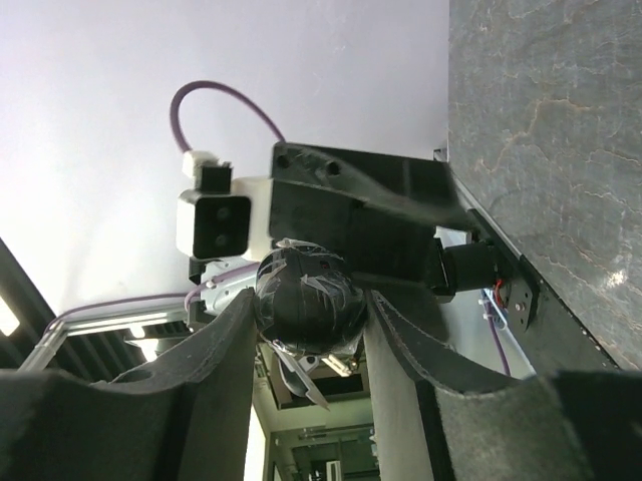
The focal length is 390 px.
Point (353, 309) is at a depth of 0.133 metres.
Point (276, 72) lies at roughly 0.675 metres from the camera.
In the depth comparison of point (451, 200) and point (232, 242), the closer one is point (451, 200).
